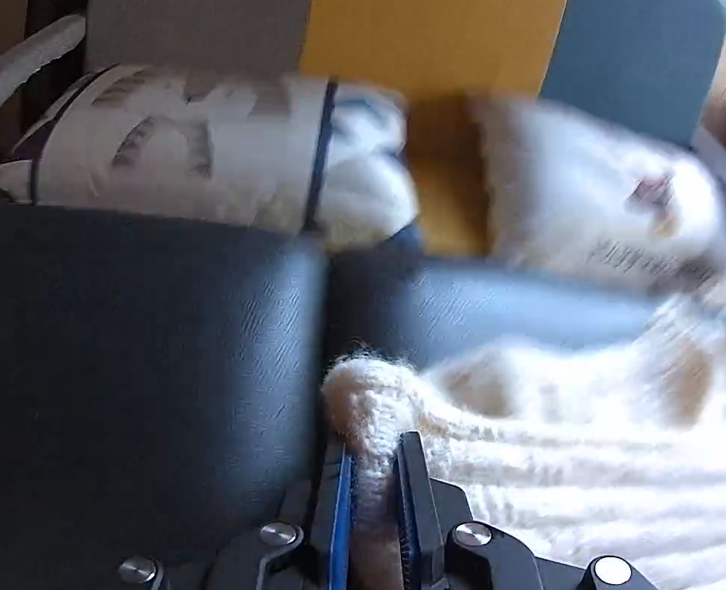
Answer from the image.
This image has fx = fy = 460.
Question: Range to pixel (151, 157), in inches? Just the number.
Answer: 15.8

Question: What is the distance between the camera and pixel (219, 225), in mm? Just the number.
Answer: 209

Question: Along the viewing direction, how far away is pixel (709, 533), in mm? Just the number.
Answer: 126

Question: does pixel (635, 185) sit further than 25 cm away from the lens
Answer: Yes.

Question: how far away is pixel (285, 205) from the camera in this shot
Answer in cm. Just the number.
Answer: 42.8

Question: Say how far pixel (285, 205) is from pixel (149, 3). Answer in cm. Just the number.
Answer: 45.9

